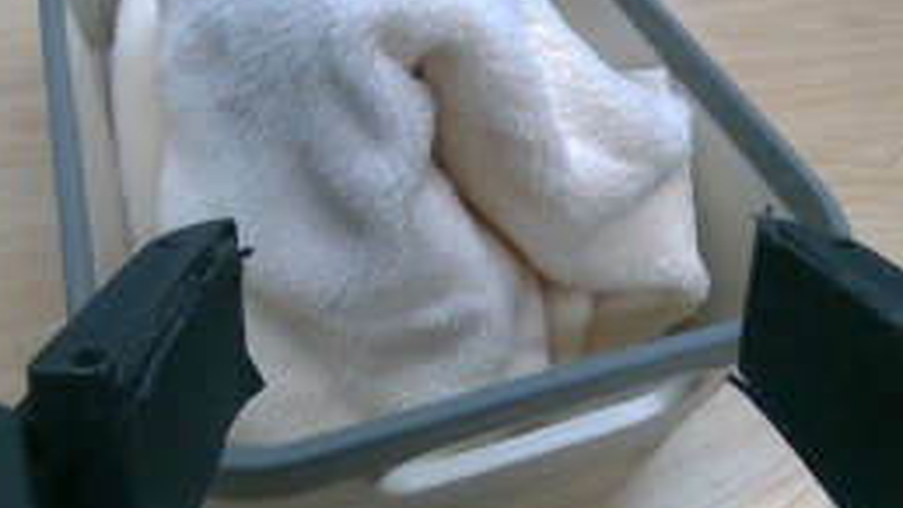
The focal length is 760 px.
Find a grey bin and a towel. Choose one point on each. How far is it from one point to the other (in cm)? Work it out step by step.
Grey bin: pixel (71, 155), depth ≈ 17.6 cm
Towel: pixel (411, 155), depth ≈ 16.4 cm
Offset in the image plane ≈ 7.9 cm
Depth offset = 17.6 - 16.4 = 1.2 cm
Total distance = √(offset in the image plane² + depth offset²) = √(7.9² + 1.2²) = 8.0 cm
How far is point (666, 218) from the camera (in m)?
0.223
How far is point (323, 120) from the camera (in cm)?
16.6
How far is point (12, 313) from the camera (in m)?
0.251
